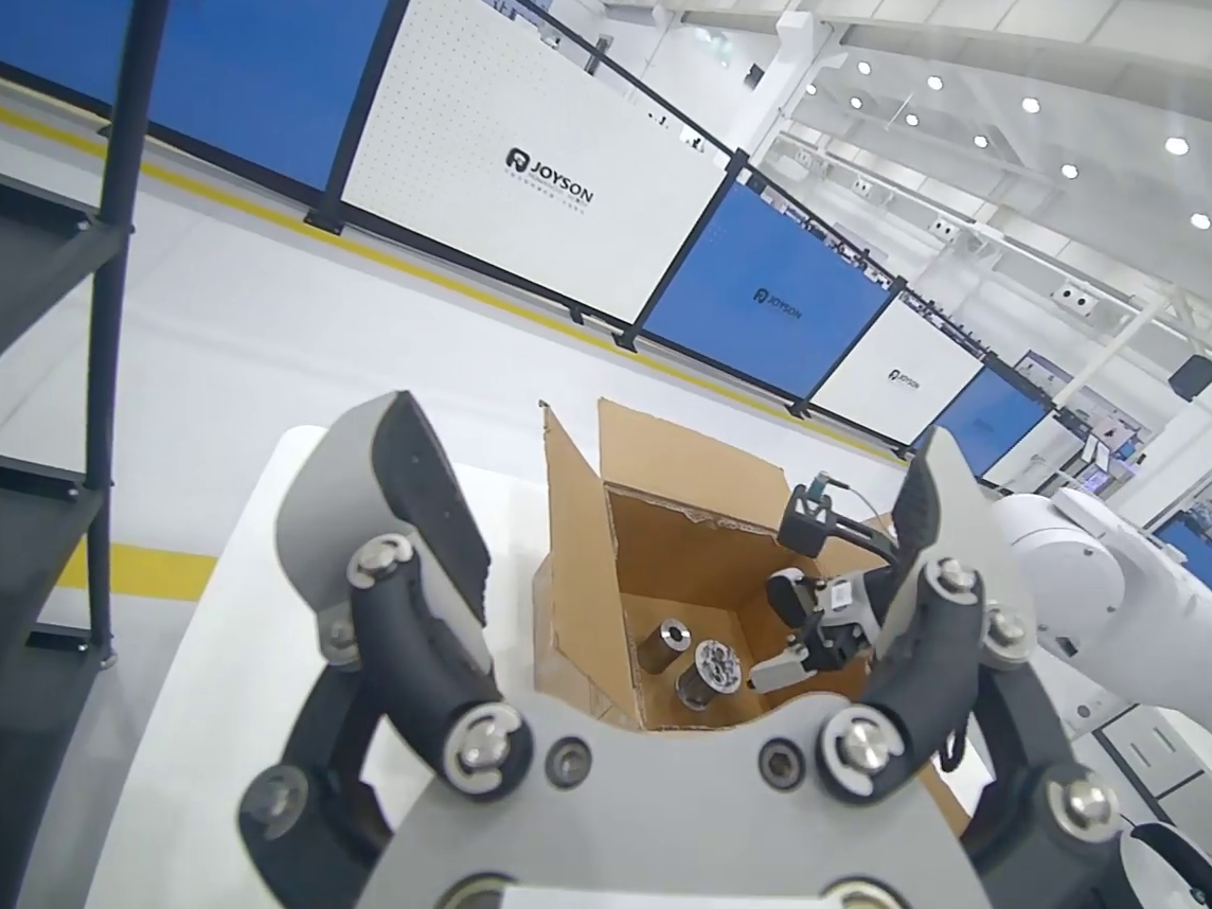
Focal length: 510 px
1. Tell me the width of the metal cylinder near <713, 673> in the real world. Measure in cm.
roughly 5.4 cm
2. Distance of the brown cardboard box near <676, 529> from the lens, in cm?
56.3 cm from the camera.
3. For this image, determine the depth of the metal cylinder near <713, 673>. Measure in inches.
The camera is 20.7 in from the metal cylinder near <713, 673>.
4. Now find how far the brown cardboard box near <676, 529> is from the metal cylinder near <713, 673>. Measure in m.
0.153 m
